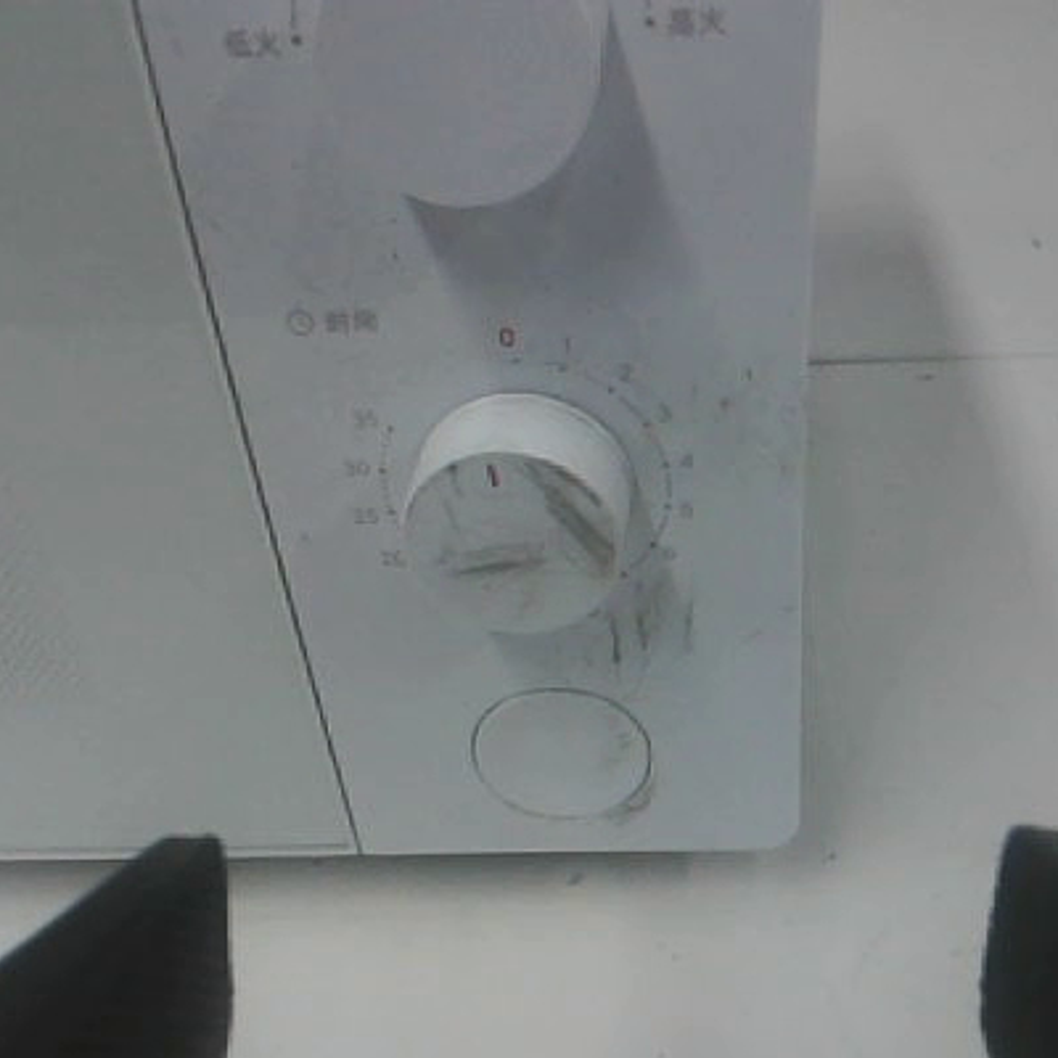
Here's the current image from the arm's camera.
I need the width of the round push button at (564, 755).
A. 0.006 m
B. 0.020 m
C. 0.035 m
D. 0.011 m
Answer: C
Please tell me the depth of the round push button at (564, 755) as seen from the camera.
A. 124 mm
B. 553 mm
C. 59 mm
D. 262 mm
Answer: D
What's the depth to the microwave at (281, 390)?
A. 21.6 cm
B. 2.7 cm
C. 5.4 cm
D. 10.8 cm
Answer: A
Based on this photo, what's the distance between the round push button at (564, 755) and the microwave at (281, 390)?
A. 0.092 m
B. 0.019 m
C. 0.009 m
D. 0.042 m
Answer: A
